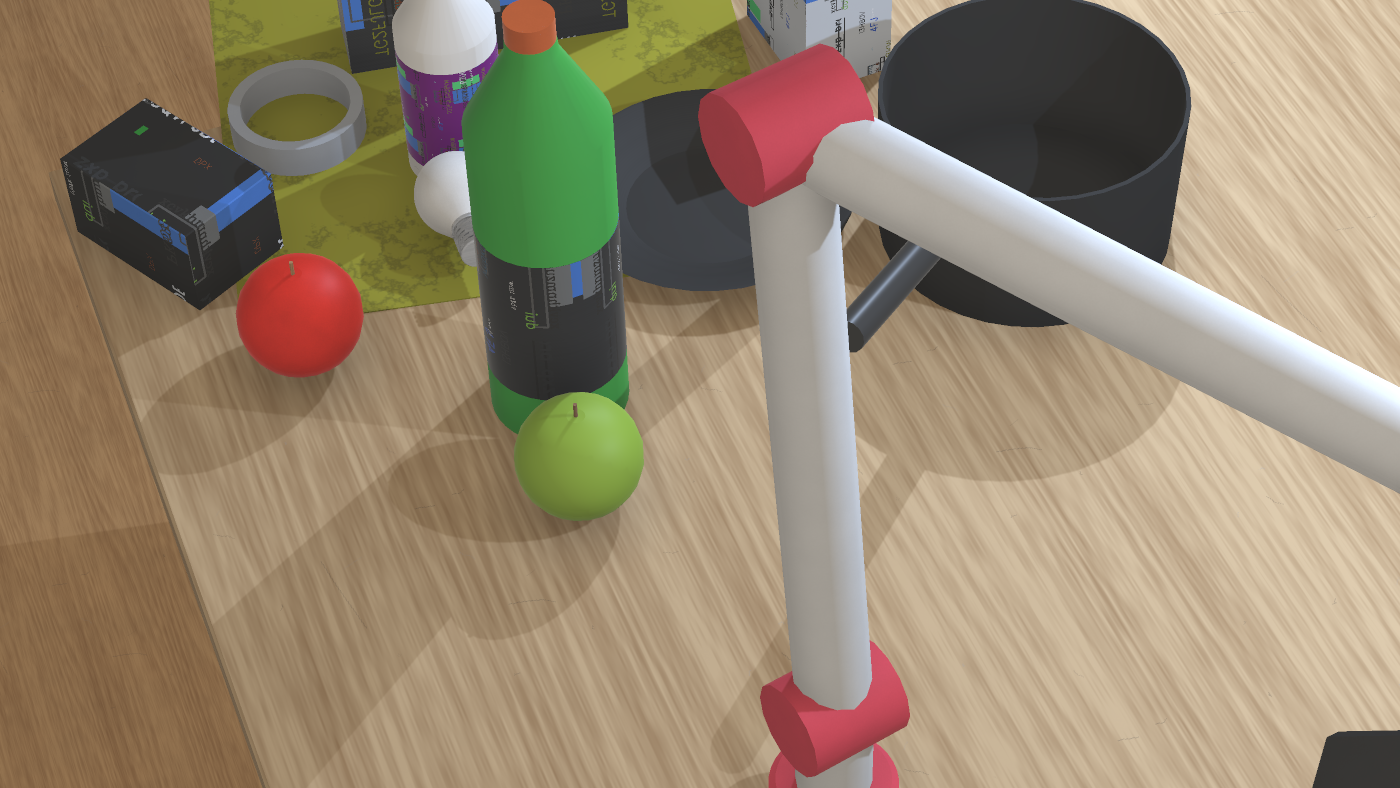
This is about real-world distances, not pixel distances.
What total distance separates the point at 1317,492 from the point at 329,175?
69.9 centimetres

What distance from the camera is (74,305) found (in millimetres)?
3013

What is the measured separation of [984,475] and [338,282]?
1.386ft

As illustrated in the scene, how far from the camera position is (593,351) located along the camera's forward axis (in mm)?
1846

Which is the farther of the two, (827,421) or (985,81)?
(985,81)

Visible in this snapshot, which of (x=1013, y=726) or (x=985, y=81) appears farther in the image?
(x=985, y=81)

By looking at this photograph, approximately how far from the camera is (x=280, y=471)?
1885mm

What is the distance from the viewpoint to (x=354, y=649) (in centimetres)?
178.8

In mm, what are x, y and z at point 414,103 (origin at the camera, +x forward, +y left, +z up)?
(2008, 190, 193)

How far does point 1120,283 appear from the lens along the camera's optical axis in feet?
4.42

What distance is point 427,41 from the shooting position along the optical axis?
196.5cm

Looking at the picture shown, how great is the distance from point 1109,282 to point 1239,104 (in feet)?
2.58

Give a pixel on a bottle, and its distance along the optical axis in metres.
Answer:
[545,222], 1.754 metres

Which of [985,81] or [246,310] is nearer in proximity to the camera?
[246,310]

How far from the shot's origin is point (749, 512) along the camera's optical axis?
1.85 metres

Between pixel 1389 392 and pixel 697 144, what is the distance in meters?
0.80

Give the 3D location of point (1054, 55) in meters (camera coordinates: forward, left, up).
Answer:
(2.034, -0.238, 0.228)

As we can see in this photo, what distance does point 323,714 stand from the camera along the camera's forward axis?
1756 millimetres
